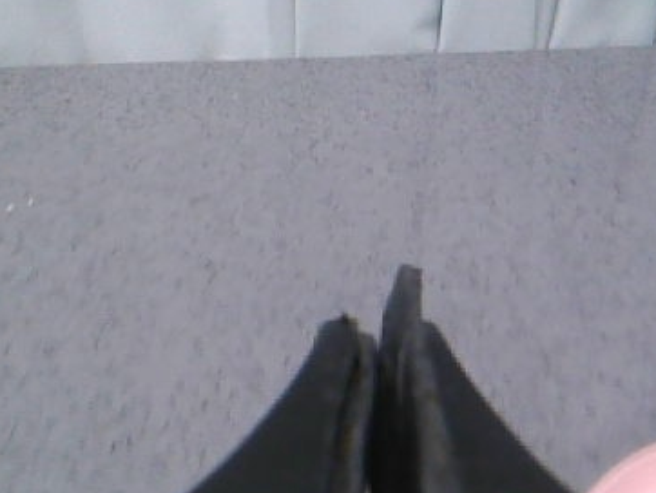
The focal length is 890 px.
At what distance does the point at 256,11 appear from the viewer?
684 millimetres

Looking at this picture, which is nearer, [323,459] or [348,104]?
[323,459]

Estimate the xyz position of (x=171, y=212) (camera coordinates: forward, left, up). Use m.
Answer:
(0.553, 0.096, 0.021)

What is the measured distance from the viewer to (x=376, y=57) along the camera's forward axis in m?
0.714

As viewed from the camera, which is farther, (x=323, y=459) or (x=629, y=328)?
(x=629, y=328)

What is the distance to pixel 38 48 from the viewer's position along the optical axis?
0.689 meters

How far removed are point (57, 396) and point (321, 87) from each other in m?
0.326

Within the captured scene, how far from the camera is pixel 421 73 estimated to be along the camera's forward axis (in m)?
0.693

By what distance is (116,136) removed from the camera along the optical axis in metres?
0.621

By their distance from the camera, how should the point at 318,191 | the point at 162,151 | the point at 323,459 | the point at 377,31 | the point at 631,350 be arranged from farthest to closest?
the point at 377,31 → the point at 162,151 → the point at 318,191 → the point at 631,350 → the point at 323,459

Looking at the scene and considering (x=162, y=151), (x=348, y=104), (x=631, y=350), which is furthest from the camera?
(x=348, y=104)

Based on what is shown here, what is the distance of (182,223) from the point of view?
21.45 inches

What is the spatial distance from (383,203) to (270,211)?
0.070 m

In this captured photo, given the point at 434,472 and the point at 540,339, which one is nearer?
the point at 434,472

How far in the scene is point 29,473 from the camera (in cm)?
40.8

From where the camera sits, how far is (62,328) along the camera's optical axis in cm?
47.7

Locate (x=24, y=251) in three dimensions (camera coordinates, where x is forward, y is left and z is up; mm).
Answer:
(525, 173, -2)

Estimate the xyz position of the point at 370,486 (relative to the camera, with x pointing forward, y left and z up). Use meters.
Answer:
(0.114, -0.005, -0.030)

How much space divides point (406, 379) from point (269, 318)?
1.245 feet

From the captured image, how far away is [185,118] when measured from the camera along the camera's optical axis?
0.640m

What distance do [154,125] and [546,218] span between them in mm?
279

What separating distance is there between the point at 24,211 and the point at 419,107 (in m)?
0.280

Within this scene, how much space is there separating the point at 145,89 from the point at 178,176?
122 millimetres
